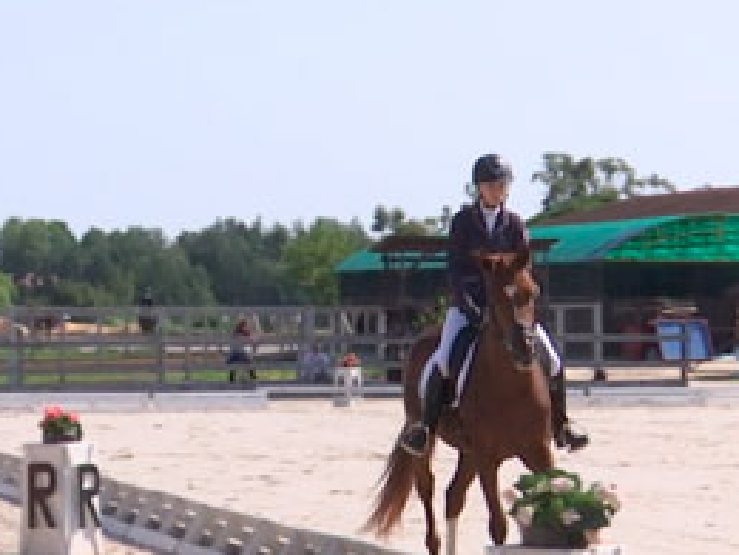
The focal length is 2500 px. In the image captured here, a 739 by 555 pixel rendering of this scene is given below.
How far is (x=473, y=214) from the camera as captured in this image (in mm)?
12337

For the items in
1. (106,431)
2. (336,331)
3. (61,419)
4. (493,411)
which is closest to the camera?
(493,411)

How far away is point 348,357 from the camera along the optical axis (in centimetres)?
3981

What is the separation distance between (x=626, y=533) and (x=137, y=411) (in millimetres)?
22032

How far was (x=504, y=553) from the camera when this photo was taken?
8137 mm

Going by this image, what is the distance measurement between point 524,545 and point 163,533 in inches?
340

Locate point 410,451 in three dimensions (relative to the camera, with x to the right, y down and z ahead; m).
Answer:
(0.22, 0.91, 13.21)

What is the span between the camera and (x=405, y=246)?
4419 cm

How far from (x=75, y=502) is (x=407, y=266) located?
30329 millimetres

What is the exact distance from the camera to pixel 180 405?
38.9 m

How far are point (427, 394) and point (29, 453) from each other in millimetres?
3706

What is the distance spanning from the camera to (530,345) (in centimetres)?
1176

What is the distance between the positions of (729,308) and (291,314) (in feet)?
48.0

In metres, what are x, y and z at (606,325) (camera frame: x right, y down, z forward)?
(5.09, 1.04, 53.62)

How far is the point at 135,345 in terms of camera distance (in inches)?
1723

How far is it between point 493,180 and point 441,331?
109 cm

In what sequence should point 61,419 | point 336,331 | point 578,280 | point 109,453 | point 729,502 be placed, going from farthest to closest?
1. point 578,280
2. point 336,331
3. point 109,453
4. point 729,502
5. point 61,419

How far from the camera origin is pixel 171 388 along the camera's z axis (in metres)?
41.9

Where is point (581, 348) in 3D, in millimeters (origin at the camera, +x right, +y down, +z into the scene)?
(4250, 1427, 50151)

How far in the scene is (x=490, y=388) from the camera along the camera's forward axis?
12271 millimetres

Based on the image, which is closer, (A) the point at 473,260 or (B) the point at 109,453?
(A) the point at 473,260

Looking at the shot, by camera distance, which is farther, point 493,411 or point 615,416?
point 615,416
